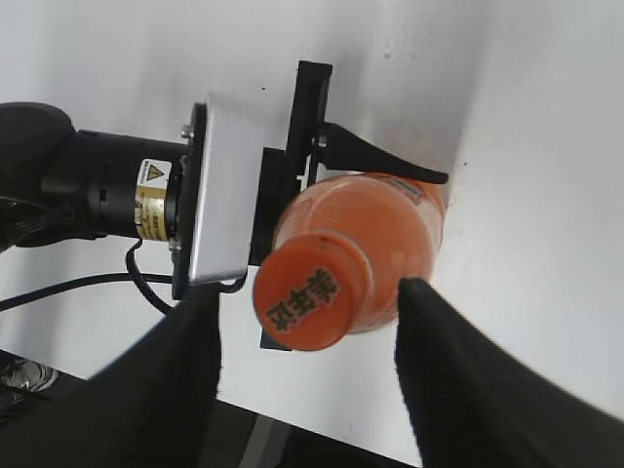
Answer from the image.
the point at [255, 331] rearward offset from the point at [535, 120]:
8.0 cm
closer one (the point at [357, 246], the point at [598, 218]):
the point at [357, 246]
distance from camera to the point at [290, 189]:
24.2 cm
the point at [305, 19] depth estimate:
35.5 cm
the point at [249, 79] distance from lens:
37.5 cm
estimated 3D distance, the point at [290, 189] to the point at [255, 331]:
19.1 cm
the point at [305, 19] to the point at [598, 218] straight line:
24.4 cm
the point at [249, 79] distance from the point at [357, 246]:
27.4 cm
